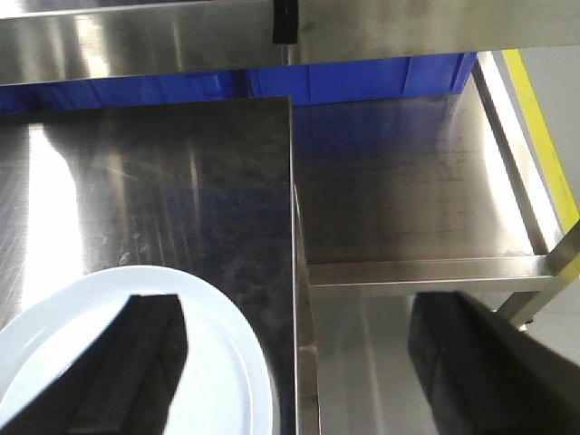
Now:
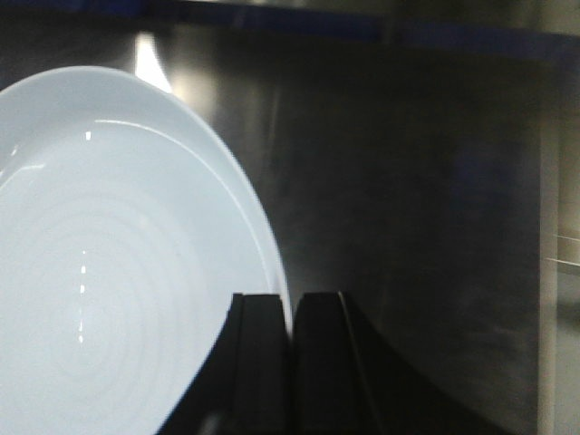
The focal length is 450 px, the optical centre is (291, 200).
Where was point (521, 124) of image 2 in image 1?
[266, 140]
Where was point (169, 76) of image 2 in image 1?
out of view
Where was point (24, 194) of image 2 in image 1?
out of view
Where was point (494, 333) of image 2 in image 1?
[253, 290]
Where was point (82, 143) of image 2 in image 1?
out of view
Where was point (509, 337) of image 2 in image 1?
[265, 290]
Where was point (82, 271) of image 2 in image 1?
out of view
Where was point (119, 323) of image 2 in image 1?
out of view
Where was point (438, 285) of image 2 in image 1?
[209, 265]
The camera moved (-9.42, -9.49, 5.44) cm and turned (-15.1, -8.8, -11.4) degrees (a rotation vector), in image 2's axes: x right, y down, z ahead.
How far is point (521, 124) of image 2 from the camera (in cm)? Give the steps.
In image 1: (266, 140)
Lens distortion: small
Without the rotation = (266, 140) rotated by (15.1, 8.8, 11.4) degrees = (362, 15)
Parallax in x = 362 - 521 = -159 px
Pixels from centre = 362 - 291 = 71 px
Depth = (focal length × move right - pixels from centre × move ahead) / parallax = (450 × (-9.42) - 71 × 5.44) / (-159) = (-4239 - 386.24) / (-159) = -4625.24 / (-159) = 29.1 cm
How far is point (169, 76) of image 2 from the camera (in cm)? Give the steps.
In image 1: out of view, so can't triangulate
Depth by eye ≈ 35.2 cm
